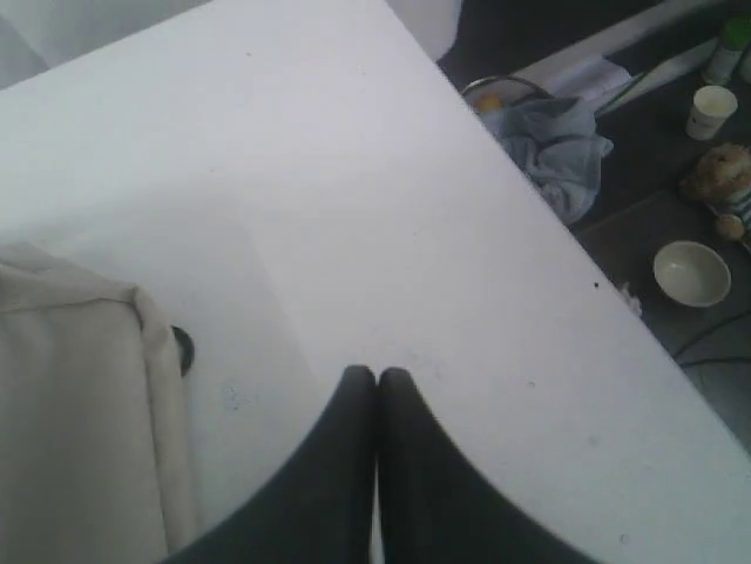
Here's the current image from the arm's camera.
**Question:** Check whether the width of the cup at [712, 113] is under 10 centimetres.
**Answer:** yes

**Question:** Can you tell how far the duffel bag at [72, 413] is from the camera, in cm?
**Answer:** 27.3 centimetres

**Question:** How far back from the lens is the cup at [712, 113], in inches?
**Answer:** 41.8 inches

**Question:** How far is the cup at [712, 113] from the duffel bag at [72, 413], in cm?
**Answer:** 114.4 centimetres

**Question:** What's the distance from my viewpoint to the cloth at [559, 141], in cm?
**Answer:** 102.9 centimetres

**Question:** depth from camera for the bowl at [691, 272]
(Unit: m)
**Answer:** 1.054 metres

